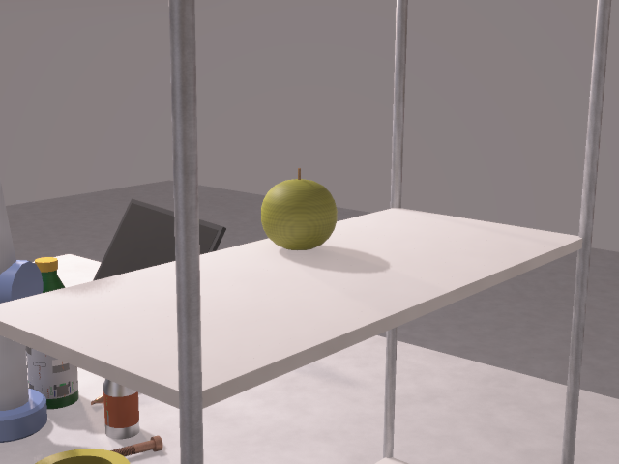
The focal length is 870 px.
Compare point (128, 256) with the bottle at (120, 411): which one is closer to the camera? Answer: bottle at (120, 411)
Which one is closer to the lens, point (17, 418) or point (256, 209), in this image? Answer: point (17, 418)
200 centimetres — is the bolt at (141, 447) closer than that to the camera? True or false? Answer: true
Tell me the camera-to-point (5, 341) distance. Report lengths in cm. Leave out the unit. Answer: 108.4
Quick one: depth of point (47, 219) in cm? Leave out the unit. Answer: 578.9
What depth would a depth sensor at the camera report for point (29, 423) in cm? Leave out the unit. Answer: 110.1
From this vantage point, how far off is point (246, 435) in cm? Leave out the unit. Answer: 111.7
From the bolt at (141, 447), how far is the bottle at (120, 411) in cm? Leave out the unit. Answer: 6.3
